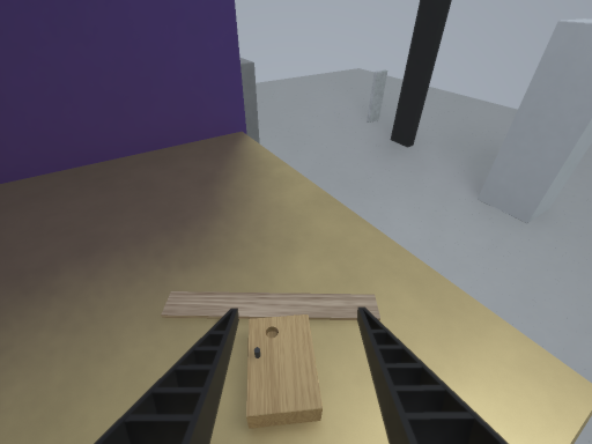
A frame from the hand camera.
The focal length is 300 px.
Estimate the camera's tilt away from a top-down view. Around 52°.
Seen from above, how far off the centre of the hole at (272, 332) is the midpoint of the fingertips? Around 7.9 cm.
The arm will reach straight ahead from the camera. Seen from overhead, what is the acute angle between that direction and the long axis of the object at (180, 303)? Around 90°.
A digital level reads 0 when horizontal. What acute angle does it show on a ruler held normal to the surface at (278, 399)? Around 90°.
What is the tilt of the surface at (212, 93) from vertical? Around 0°.
